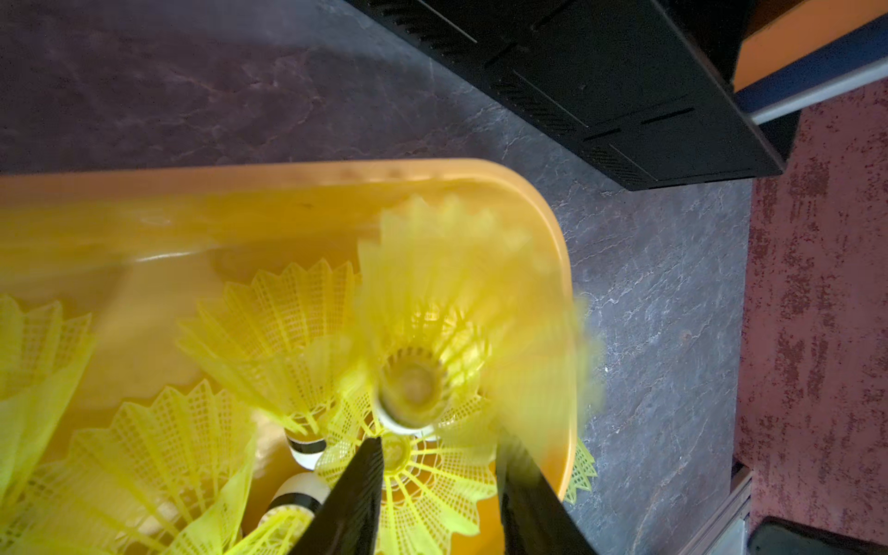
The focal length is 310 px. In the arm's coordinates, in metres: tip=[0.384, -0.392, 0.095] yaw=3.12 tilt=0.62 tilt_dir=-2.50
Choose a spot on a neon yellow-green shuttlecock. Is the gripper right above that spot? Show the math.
Neon yellow-green shuttlecock: at (146, 488)
Going straight down, the gripper lands at: (366, 365)
Error right in the picture ≈ -0.086 m
Error up in the picture ≈ -0.027 m
Picture right, in the arm's axes = (cos(yaw), sin(yaw)) = (cos(3.12), sin(3.12)) = (-1.000, 0.022)
Picture up, in the arm's axes = (-sin(yaw), cos(yaw)) = (-0.022, -1.000)
Move = error right × picture right + error up × picture up = -0.086 × (-1.000, 0.022) + (-0.027) × (-0.022, -1.000) = (0.087, 0.025) m
New position = tip + move = (0.384, -0.392) + (0.087, 0.025) = (0.471, -0.367) m
Distance to move = √(0.087² + 0.025²) = 0.091 m
Lined up (within 0.02 m)? 0.091 ≥ 0.02, so no
